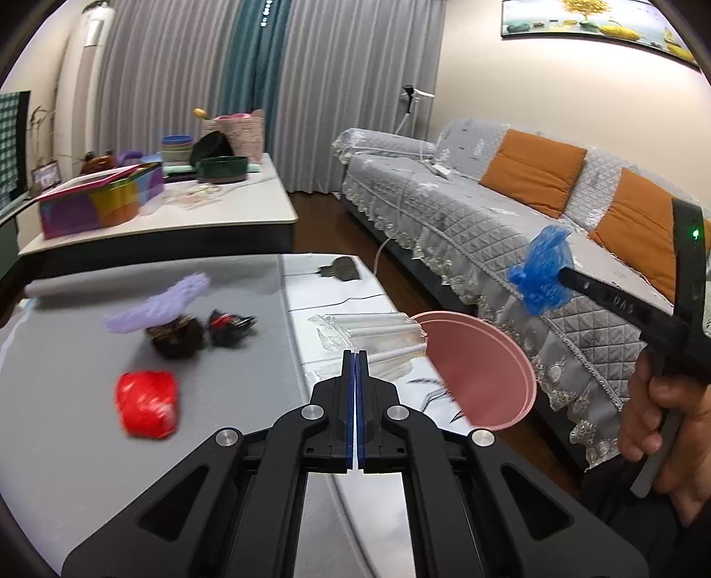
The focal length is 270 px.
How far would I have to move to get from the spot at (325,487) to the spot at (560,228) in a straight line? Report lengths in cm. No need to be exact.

30 centimeters.

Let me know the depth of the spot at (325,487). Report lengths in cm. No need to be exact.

18 centimeters.

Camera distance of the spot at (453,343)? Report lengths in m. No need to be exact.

0.50 meters.

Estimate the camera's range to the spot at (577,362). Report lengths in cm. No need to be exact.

43 centimeters.

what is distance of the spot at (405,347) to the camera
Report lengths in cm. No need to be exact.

18 centimeters.

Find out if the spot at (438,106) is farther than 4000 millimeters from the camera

No.

